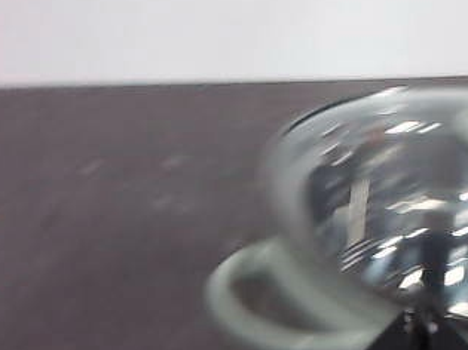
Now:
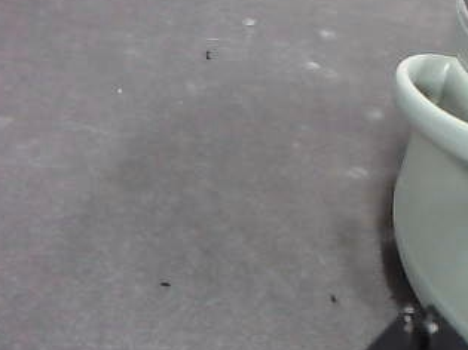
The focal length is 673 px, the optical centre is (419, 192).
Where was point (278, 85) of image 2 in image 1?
[128, 238]
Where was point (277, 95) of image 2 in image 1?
[128, 251]
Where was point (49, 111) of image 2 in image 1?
out of view
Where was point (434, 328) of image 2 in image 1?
on the gripper
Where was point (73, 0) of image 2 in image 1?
out of view
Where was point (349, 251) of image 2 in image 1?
out of view
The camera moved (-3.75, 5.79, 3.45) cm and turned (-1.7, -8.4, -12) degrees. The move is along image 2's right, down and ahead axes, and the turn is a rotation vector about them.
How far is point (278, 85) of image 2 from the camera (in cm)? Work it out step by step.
In image 1: (128, 238)
Lens distortion: small
Without the rotation = (128, 238) rotated by (1.7, 8.4, 12) degrees = (237, 168)
Disparity in y = 168 - 85 = 83 px
Pixels from centre = 168 - 192 = -24 px
Depth = (focal length * move down - pixels from centre * move ahead) / disparity = (673 * 5.79 - (-24) * 3.45) / 83 = (3896.67 - (-82.8)) / 83 = 3979.47 / 83 = 47.9 cm
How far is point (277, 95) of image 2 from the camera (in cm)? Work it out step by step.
In image 1: (128, 251)
Lens distortion: small
Without the rotation = (128, 251) rotated by (1.7, 8.4, 12) degrees = (235, 180)
Disparity in y = 180 - 95 = 85 px
Pixels from centre = 180 - 192 = -12 px
Depth = (focal length * move down - pixels from centre * move ahead) / disparity = (673 * 5.79 - (-12) * 3.45) / 85 = (3896.67 - (-41.4)) / 85 = 3938.07 / 85 = 46.3 cm
